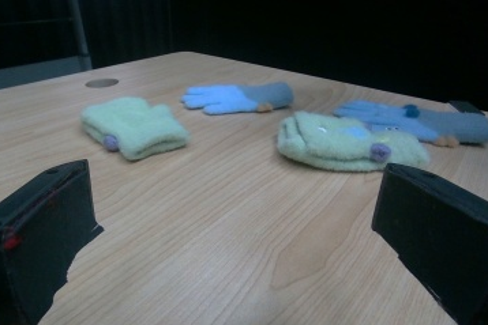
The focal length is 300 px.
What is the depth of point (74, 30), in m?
1.53
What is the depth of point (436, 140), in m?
0.27
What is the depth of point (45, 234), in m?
0.07
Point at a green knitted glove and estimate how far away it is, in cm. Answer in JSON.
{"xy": [136, 129], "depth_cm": 26.5}
